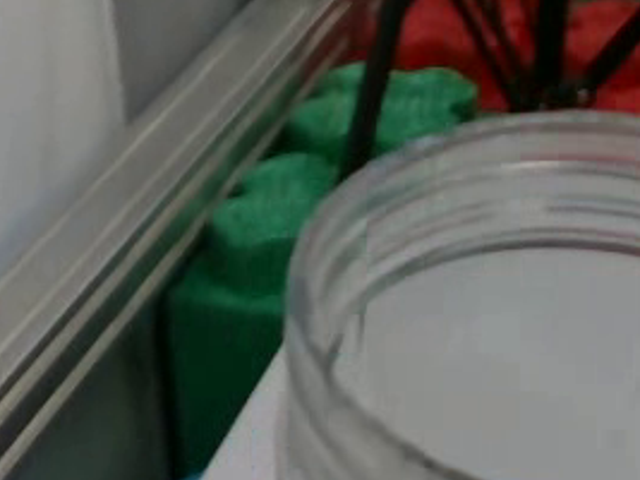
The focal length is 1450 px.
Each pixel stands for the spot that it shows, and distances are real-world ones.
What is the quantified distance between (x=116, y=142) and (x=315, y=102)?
0.605ft

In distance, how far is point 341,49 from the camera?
115.7 centimetres

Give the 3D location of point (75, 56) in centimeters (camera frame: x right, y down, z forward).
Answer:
(-15.1, -11.3, 90.4)

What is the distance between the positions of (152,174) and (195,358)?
13.1 cm

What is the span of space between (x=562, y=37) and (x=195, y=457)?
0.376m

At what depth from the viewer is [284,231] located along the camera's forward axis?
35.37 inches

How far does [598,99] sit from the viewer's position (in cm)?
103.2

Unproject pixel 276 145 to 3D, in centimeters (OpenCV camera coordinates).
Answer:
(-3.1, -6.8, 104.6)

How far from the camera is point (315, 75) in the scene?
110.8 centimetres

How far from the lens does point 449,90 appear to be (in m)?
1.056

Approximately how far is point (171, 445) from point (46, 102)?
30.7 centimetres

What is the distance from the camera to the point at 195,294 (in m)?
0.913

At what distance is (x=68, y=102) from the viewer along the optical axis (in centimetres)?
90.0

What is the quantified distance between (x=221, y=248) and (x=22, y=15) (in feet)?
0.608

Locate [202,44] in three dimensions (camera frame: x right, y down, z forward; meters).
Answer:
(-0.086, -0.143, 1.076)

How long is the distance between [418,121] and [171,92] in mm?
174

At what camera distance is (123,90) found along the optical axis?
96.7 cm

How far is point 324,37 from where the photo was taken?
1.129m
